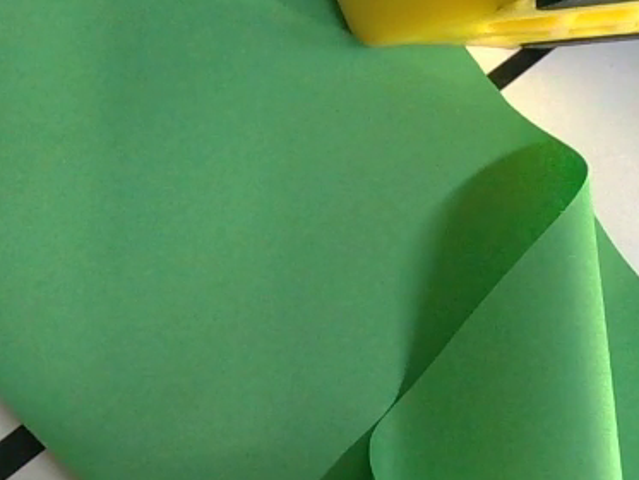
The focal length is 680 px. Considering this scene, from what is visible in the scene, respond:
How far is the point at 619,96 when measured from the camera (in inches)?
5.70

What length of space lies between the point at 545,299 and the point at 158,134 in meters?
0.07

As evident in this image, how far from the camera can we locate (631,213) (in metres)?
0.14

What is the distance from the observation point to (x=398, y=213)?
112 mm

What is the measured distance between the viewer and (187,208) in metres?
0.10

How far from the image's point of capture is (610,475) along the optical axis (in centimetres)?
10.9

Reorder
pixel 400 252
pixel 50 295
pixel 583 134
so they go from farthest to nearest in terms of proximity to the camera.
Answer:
pixel 583 134
pixel 400 252
pixel 50 295

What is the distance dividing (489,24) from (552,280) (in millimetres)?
45

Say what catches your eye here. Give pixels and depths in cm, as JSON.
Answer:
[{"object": "paper", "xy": [165, 240], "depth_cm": 9.5}]

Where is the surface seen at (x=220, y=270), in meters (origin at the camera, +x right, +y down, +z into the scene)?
(-0.014, 0.004, 0.097)

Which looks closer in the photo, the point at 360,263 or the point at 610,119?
the point at 360,263

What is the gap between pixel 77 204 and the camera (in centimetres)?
9.2

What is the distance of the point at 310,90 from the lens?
112 millimetres

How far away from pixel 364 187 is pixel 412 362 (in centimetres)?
2.9

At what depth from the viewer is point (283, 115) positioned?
0.11 m

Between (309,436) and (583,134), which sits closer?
(309,436)

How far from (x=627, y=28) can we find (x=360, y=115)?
47 millimetres

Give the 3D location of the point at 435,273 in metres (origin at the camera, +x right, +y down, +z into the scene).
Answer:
(0.019, 0.006, 0.111)
